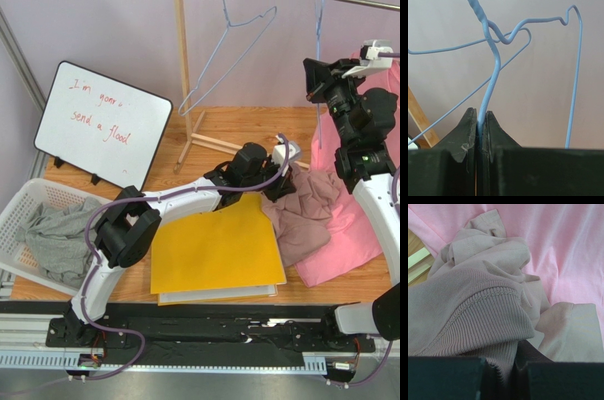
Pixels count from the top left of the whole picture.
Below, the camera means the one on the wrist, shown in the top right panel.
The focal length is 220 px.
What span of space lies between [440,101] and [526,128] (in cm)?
27.8

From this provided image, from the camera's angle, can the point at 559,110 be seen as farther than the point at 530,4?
Yes

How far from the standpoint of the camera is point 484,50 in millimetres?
505

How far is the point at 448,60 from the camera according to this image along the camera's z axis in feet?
1.812

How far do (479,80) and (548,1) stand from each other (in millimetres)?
258

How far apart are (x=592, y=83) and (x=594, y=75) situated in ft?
0.066

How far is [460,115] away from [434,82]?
0.138 meters

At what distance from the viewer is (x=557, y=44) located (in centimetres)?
45.2

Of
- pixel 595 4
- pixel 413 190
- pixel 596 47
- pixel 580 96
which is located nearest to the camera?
pixel 413 190

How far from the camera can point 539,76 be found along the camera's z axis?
513 millimetres

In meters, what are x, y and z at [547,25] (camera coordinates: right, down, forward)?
(0.081, -0.144, 0.433)

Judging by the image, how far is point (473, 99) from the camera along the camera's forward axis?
61.8cm

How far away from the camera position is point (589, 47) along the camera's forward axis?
441 millimetres

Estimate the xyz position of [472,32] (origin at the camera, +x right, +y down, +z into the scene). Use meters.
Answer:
(-0.078, -0.151, 0.484)

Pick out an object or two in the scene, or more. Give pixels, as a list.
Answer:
- hanger (497, 66)

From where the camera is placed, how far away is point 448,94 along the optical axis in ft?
2.085

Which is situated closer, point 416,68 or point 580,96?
point 580,96

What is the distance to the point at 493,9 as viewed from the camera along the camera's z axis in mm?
439
